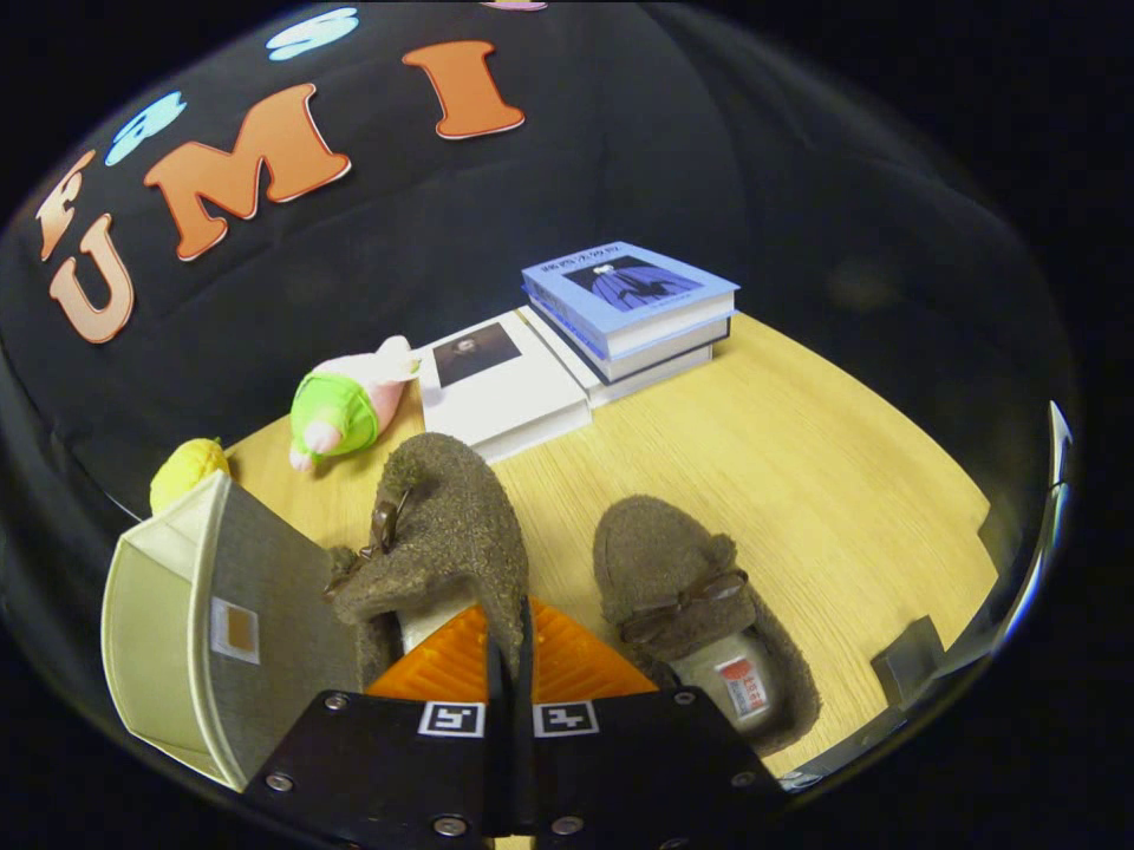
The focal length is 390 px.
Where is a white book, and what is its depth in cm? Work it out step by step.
Position in the image: (503, 397)
Edges: (424, 418), (560, 362)
Apparent size = √((560 − 424)² + (418 − 362)²) = 147 px
True size ≈ 16.1 cm
Depth = focal length × true size / apparent size = 390 × 16.1 / 147 = 42.7 cm
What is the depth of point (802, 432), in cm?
27.9
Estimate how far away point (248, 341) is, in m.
0.597
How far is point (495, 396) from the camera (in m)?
0.396
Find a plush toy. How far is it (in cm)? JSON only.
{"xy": [345, 399], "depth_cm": 38.8}
